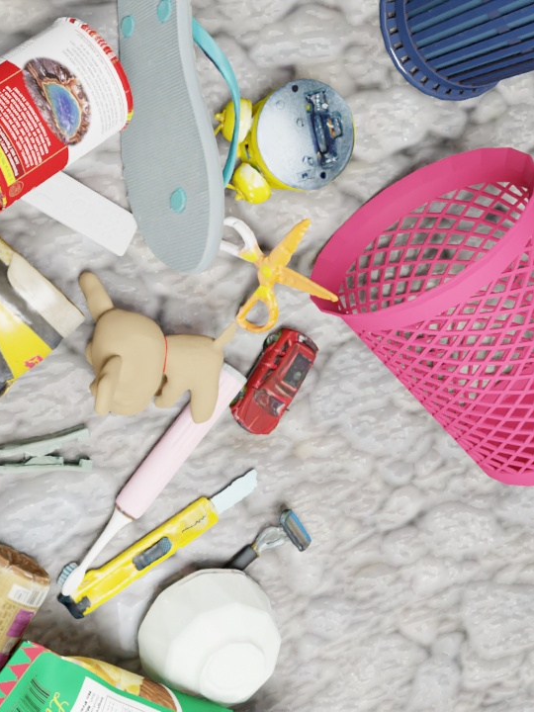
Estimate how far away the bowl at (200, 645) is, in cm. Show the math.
Edge pixels: (137, 636), (280, 636)
Real size parallel to the image plane ~ 11.4 cm
Apparent size = 280 - 137 = 143 px
Focal length ~ 910 px
Distance from the camera = focal length * real size / apparent size = 910 * 11.4 / 143 = 72.5 cm
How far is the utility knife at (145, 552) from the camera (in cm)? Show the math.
Edge pixels: (64, 605), (256, 477)
Real size parallel to the image plane ~ 18.7 cm
Apparent size = sqrt((256 - 64)**2 + (605 - 477)**2) = 231 px
Distance from the camera = focal length * real size / apparent size = 910 * 18.7 / 231 = 73.7 cm
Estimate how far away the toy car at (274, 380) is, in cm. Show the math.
Edge pixels: (301, 332), (249, 432)
Real size parallel to the image plane ~ 9.2 cm
Apparent size = sqrt((301 - 249)**2 + (432 - 332)**2) = 113 px
Distance from the camera = focal length * real size / apparent size = 910 * 9.2 / 113 = 74.1 cm
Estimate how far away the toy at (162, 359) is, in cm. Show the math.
Edge pixels: (88, 341), (231, 340)
Real size parallel to the image plane ~ 10.6 cm
Apparent size = sqrt((231 - 88)**2 + (341 - 340)**2) = 143 px
Distance from the camera = focal length * real size / apparent size = 910 * 10.6 / 143 = 67.5 cm
